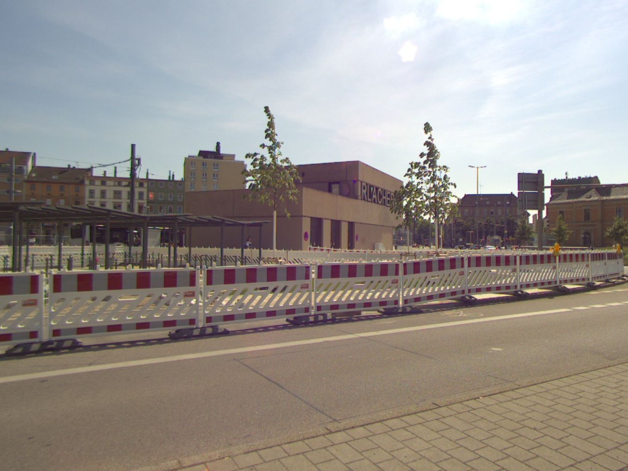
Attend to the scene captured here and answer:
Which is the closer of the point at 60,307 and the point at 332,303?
the point at 332,303

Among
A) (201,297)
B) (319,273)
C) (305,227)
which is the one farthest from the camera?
(305,227)

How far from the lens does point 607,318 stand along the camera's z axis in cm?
798

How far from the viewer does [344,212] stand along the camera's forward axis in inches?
1288

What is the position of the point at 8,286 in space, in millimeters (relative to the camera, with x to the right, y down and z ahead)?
(-4168, 669, 6292)

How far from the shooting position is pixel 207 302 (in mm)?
10338

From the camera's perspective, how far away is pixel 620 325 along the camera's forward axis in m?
7.41

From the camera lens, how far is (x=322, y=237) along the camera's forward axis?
29563 millimetres

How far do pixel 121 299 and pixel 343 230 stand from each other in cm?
2165

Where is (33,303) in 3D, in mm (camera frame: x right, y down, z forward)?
(-7236, 1680, 11895)

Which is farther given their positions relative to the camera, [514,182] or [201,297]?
[514,182]

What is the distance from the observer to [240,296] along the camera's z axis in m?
11.8

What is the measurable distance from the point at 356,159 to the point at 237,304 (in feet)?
87.4

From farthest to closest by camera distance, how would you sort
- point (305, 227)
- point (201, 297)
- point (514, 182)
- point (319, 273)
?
point (514, 182) → point (305, 227) → point (201, 297) → point (319, 273)

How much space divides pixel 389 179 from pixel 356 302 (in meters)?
34.7

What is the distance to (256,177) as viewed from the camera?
14926 mm

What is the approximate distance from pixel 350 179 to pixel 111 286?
96.2 ft

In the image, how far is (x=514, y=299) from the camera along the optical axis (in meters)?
10.9

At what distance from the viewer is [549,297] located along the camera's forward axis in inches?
446

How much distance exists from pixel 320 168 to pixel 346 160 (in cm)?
228

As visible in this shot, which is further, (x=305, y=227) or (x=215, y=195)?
(x=215, y=195)

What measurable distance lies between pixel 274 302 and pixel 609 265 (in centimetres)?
1399

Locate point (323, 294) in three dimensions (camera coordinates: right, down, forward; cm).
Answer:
(24, 146, 1171)
